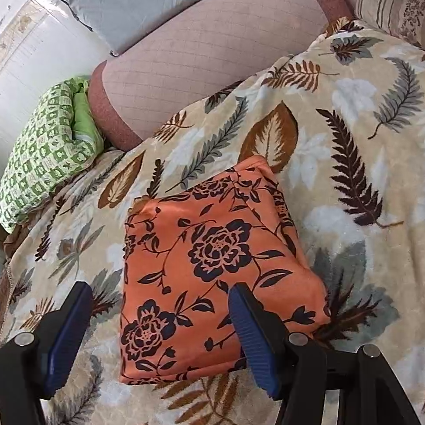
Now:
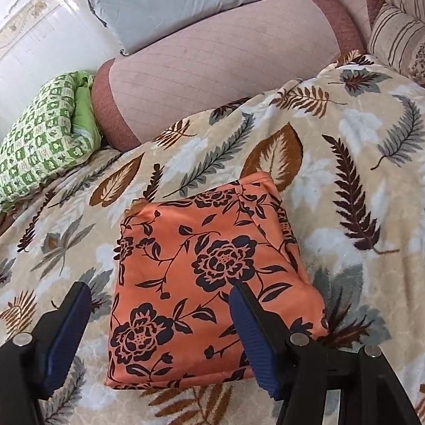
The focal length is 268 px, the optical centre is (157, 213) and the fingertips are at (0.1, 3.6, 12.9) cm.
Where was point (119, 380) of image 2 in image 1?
[130, 376]
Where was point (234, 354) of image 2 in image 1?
[233, 344]
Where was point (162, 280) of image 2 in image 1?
[161, 273]
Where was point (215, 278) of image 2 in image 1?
[212, 266]
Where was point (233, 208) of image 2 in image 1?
[229, 195]
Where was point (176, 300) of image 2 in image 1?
[177, 294]
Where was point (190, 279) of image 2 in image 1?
[187, 269]
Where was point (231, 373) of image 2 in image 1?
[234, 363]
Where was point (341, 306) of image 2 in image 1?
[342, 287]
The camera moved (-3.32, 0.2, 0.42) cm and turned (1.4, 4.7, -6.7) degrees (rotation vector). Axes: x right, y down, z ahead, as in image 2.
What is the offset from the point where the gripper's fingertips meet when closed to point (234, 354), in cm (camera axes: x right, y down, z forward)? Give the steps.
Match in image 1: (233, 344)
Lens distortion: too large to triangulate
Depth: about 21.0 cm
Right of the camera: about 6.9 cm
Down from the camera: about 12.6 cm
From the fingertips = (right, down, depth) - fingertips = (6.9, 12.6, 21.0) - (0.1, 3.6, 12.9) = (6.8, 9.0, 8.1) cm
Would the fingertips close on that exact spot? no
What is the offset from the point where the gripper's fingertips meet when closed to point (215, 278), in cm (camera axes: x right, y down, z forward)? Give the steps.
Match in image 1: (212, 266)
Lens distortion: small
With the camera's turn undone = (212, 266) rotated by (-1.4, -4.7, 6.7) degrees = (183, 277)
Shift in x = 183 - 215 = -32 px
Pixels from centre = 183 - 157 = 26 px
Depth = (focal length * move right - pixels from centre * move ahead) / shift = (268 * (-3.32) - 26 * 0.42) / (-32) = (-889.76 - 10.92) / (-32) = -900.68 / (-32) = 28.1 cm
Right of the camera: about 6.4 cm
Down from the camera: about 7.0 cm
From the fingertips = (right, down, depth) - fingertips = (6.4, 7.0, 28.1) - (0.1, 3.6, 12.9) = (6.3, 3.4, 15.2) cm
Would the fingertips close on that exact spot? no
